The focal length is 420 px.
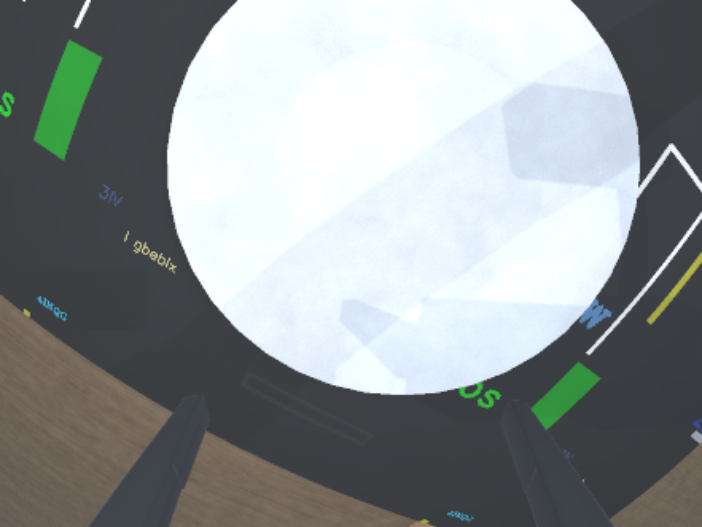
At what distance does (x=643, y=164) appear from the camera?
0.188 meters

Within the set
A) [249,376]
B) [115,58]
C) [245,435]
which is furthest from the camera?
[245,435]

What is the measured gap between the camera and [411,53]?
0.173 meters

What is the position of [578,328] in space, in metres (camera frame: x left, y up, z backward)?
(-0.140, -0.039, -0.230)

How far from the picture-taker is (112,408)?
134.7cm

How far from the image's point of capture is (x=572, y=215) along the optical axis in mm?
193

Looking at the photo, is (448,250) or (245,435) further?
(245,435)

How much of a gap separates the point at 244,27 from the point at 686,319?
0.320 m

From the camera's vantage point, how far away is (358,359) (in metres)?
0.227

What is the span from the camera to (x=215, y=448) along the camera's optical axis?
4.547 ft

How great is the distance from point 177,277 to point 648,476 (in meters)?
0.435

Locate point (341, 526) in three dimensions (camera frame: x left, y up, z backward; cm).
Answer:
(4.5, -112.6, -155.8)

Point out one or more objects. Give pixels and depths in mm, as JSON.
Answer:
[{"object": "plate", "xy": [403, 163], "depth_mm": 193}]

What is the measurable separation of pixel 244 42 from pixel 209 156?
5.6cm

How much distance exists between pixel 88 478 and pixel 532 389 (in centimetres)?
215.2

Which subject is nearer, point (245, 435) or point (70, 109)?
point (70, 109)

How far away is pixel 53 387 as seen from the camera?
133.7 centimetres

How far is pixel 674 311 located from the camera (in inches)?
8.76
